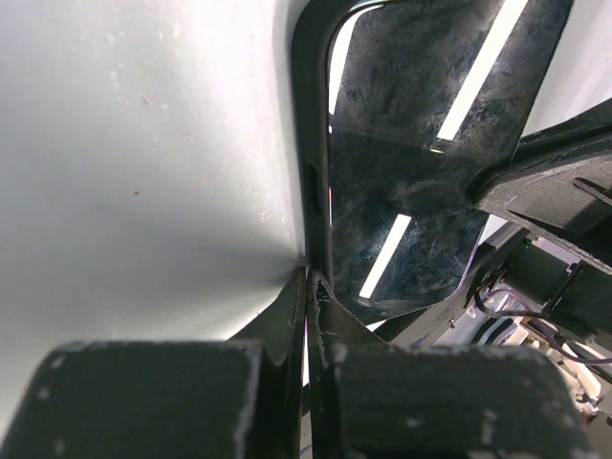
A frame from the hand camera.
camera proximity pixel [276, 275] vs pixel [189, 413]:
pixel [189, 413]
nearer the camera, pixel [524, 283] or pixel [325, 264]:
pixel [325, 264]
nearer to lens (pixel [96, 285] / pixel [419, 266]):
pixel [96, 285]
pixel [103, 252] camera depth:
9 centimetres
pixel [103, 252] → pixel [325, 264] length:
8 centimetres
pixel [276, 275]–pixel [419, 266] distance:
6 centimetres
